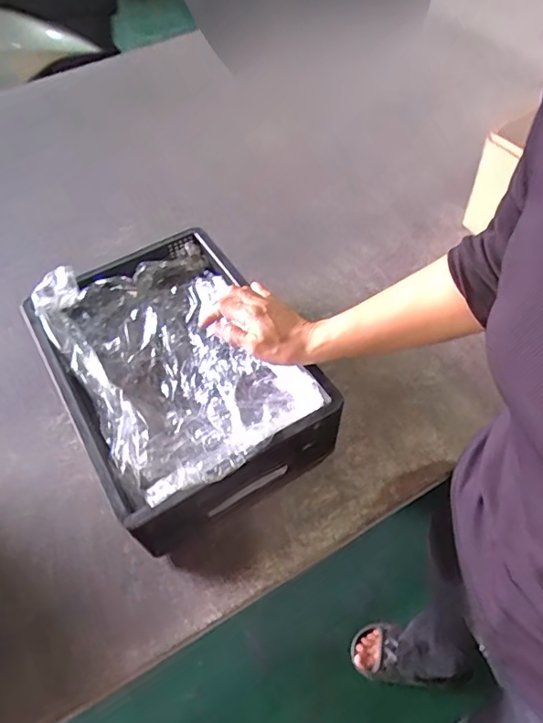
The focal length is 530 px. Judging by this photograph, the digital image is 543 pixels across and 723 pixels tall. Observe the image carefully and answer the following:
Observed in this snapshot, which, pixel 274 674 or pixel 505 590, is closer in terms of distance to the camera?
pixel 505 590

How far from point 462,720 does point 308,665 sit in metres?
0.329

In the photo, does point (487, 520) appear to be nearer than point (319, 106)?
Yes

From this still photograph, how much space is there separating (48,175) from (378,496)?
102.4 centimetres

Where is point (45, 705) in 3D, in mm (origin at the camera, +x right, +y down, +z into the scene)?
(-212, 323, 495)

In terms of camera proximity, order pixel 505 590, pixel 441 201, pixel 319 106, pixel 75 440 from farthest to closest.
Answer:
pixel 319 106, pixel 441 201, pixel 75 440, pixel 505 590

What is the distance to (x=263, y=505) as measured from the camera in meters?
0.603

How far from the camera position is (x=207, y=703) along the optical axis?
1.128 m

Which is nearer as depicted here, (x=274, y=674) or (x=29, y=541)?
(x=29, y=541)

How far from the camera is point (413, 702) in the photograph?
44.24 inches

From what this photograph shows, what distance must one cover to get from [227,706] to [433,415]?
2.853ft

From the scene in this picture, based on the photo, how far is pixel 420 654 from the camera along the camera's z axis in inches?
41.32

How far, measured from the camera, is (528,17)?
1.130 metres

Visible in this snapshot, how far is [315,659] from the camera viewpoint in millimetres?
1186

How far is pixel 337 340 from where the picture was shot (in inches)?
20.17

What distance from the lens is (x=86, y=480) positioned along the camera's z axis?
0.630 metres

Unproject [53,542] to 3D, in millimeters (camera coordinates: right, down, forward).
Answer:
(-242, 201, 586)

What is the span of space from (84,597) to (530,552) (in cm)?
44.1

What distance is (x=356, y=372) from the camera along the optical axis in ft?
2.313

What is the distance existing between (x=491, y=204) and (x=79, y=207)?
929mm

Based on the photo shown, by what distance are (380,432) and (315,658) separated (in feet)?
2.601

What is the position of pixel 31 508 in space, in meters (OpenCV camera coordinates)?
(-0.278, 0.171, 0.611)

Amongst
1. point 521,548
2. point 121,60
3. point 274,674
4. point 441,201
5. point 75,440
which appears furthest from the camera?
point 121,60
